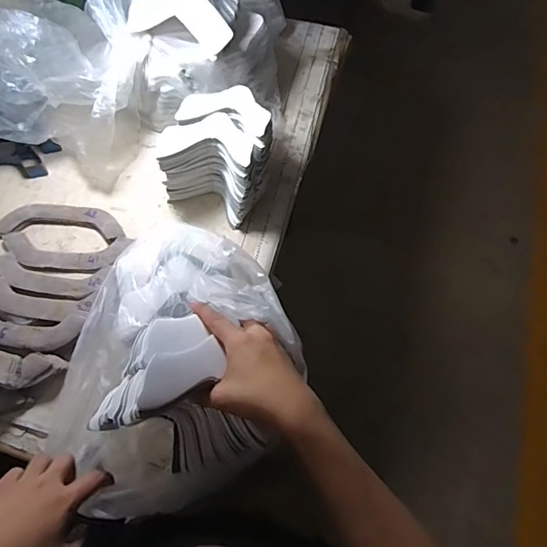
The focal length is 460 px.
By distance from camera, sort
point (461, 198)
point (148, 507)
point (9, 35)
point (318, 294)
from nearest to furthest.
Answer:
point (148, 507)
point (9, 35)
point (461, 198)
point (318, 294)

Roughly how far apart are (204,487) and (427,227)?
1297 millimetres

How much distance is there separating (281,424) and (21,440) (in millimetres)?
445

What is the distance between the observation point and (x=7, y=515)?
0.41 m

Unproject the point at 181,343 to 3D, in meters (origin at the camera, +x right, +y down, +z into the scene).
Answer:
(-0.096, 0.073, 0.476)

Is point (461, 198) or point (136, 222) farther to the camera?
point (461, 198)

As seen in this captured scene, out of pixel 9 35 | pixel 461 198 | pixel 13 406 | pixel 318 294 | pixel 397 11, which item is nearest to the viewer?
pixel 13 406

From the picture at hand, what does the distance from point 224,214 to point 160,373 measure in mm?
443

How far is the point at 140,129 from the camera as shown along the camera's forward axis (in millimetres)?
887

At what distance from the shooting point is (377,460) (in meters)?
1.56

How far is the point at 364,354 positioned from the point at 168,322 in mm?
1265

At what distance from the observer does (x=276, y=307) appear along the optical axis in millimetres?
553

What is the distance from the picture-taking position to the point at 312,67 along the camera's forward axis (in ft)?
3.25

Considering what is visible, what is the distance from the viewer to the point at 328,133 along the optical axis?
172.1 cm

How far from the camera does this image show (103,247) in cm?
78.2

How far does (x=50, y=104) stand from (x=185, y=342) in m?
0.53

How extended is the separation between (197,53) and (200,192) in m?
0.23

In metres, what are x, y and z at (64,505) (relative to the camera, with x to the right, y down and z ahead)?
(-0.199, 0.221, 0.433)

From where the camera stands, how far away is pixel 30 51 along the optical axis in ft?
2.55

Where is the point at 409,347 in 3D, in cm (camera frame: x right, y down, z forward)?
(46.0, 25.0, 160.7)

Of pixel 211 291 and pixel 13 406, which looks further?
pixel 13 406

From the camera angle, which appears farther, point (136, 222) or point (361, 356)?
point (361, 356)

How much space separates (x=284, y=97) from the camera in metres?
0.96
